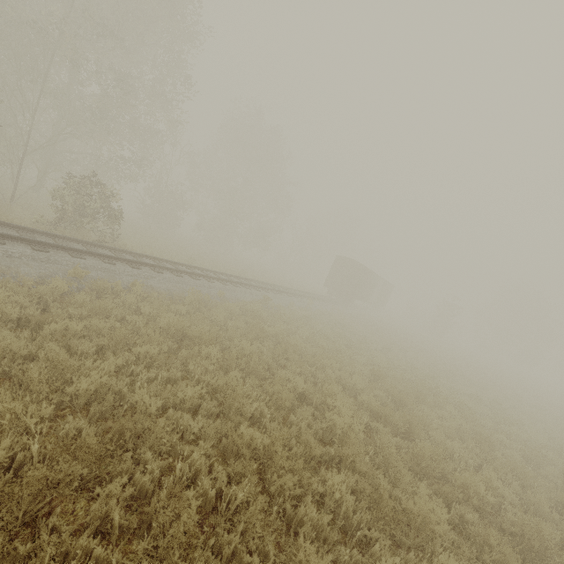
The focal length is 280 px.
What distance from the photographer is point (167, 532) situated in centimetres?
292

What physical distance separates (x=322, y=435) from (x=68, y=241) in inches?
436

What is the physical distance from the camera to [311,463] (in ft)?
16.2

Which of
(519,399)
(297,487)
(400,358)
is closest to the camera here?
(297,487)

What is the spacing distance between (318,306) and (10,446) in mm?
21124

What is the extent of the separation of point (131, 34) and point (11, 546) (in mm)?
23382

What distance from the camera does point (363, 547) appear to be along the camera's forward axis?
13.5ft

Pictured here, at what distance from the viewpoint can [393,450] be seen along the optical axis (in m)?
5.43

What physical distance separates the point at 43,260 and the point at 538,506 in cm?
1402

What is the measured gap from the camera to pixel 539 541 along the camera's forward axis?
515 centimetres

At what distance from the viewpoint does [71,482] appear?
3172 mm

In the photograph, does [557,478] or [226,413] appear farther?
[557,478]

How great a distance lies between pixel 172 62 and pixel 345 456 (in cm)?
2524

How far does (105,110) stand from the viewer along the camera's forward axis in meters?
18.1

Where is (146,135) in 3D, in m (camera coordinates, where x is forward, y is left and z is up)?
(24.89, 11.94, 12.95)

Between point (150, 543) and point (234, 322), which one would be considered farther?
point (234, 322)

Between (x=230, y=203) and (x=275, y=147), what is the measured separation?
348 inches

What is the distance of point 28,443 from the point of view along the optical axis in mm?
3342

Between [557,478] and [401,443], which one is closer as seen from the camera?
[401,443]

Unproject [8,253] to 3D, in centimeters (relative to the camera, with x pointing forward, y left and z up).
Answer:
(758, 736, 77)

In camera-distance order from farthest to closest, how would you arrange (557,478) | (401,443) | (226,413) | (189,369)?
1. (557,478)
2. (401,443)
3. (189,369)
4. (226,413)
